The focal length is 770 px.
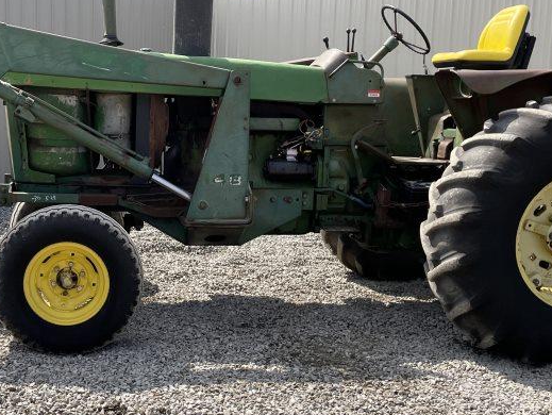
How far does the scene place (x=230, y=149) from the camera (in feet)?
13.5

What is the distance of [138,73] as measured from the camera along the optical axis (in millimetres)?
3948

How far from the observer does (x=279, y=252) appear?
624 cm

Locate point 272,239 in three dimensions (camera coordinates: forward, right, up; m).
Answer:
(6.83, -0.03, -0.29)

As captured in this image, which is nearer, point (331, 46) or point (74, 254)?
point (74, 254)

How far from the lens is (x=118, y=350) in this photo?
11.7ft

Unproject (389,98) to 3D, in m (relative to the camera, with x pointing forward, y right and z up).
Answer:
(4.86, 0.69, 0.67)

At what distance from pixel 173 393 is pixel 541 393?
154 centimetres

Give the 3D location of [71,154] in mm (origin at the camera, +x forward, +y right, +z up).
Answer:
(4093, -1111, 289)

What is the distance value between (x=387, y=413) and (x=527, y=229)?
1297 mm

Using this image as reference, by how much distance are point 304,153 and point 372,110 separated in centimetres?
50

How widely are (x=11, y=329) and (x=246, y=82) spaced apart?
1.80 meters

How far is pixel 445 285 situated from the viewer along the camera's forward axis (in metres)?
3.60

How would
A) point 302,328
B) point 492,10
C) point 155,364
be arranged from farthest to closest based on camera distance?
point 492,10 > point 302,328 > point 155,364

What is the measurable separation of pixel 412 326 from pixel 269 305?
836 millimetres

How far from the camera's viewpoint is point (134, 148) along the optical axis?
164 inches

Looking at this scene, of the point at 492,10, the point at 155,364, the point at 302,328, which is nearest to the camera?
the point at 155,364

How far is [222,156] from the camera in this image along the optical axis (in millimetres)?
4107

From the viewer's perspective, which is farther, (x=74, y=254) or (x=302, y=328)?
(x=302, y=328)

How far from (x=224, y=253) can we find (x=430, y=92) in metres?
2.13

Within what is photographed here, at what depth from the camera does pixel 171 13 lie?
1080cm

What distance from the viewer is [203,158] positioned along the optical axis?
13.5 ft

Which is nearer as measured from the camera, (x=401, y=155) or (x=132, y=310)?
(x=132, y=310)
